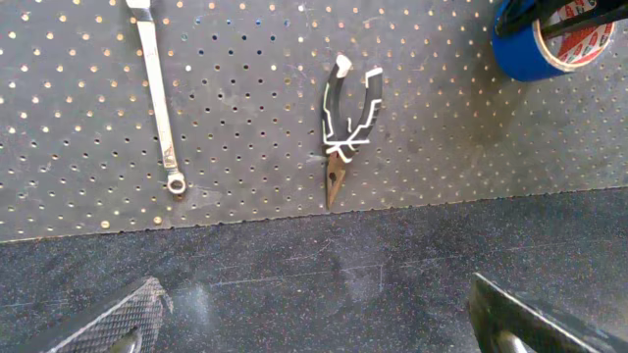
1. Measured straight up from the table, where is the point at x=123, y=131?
11.2 cm
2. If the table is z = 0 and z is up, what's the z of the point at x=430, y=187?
2.7 cm
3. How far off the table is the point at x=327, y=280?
0.0 cm
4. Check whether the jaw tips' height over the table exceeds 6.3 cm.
yep
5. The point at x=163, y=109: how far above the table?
13.3 cm
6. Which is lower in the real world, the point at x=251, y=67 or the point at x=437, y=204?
the point at x=437, y=204
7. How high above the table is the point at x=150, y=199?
3.6 cm
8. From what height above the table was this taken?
23.0 cm
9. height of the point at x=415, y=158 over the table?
6.7 cm
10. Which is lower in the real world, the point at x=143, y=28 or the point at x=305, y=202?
the point at x=305, y=202
